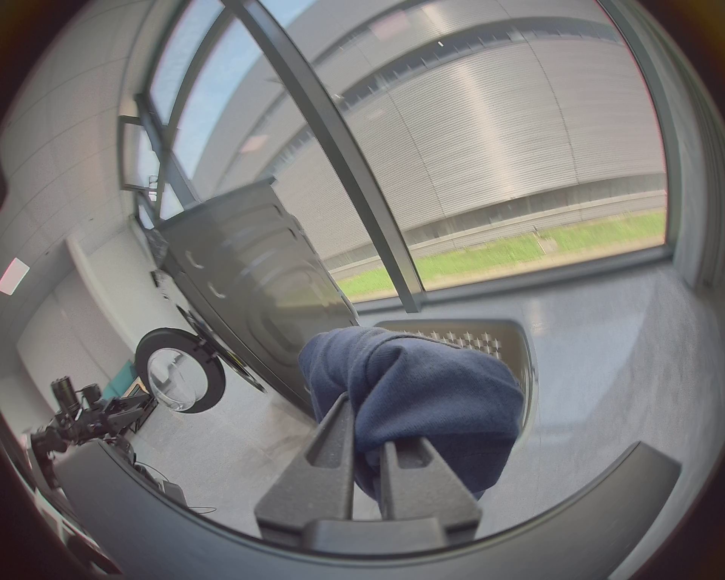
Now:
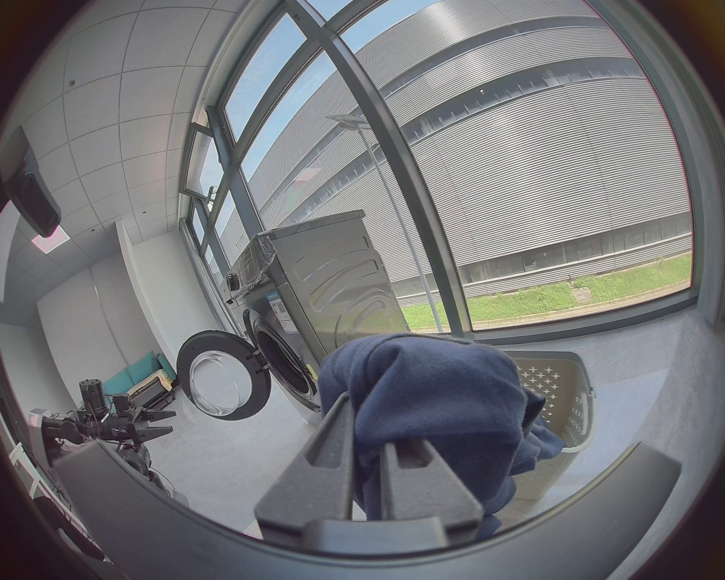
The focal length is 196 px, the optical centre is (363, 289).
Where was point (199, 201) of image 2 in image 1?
[141, 194]
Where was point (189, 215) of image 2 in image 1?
[136, 210]
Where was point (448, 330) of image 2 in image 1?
[395, 293]
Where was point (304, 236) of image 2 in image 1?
[198, 219]
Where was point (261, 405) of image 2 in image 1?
[220, 394]
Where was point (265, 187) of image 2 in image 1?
[199, 167]
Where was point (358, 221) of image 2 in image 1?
[267, 190]
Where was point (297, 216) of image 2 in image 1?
hidden
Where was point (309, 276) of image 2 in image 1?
[207, 261]
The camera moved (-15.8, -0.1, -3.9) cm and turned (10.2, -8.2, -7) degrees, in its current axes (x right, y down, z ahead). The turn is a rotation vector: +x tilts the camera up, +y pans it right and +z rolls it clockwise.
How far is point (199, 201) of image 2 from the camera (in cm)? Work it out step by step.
Match in image 1: (141, 194)
Lens distortion: too large to triangulate
Estimated depth ≈ 242.3 cm
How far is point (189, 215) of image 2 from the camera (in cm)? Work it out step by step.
Match in image 1: (136, 210)
Lens distortion: too large to triangulate
Estimated depth ≈ 303.3 cm
